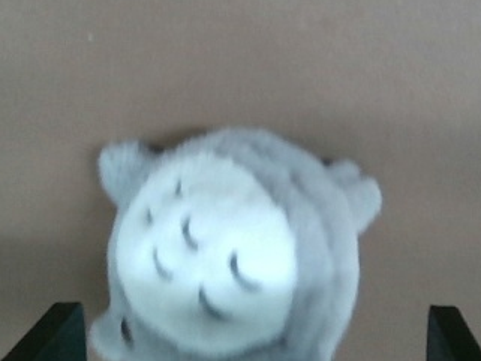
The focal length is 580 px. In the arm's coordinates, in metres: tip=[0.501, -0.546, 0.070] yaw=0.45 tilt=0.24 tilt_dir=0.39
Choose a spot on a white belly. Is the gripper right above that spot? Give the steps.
White belly: pixel (230, 270)
Going straight down, the gripper lands at: (254, 333)
Offset right in the image ~ -0.006 m
Offset up in the image ~ 0.020 m
Image right, in the arm's axes = (cos(yaw), sin(yaw)) = (cos(0.45), sin(0.45)) = (0.900, 0.435)
Image up, in the arm's axes = (-sin(yaw), cos(yaw)) = (-0.435, 0.900)
Move = offset right * image right + offset up * image up = -0.006 * (0.900, 0.435) + 0.020 * (-0.435, 0.900) = (-0.014, 0.015) m
Goal = tip + move = (0.501, -0.546) + (-0.014, 0.015) = (0.487, -0.531) m
Distance to move = sqrt((-0.014)**2 + 0.015**2) = 0.021 m
Lined up (within 0.02 m)? 0.021 >= 0.02, so no
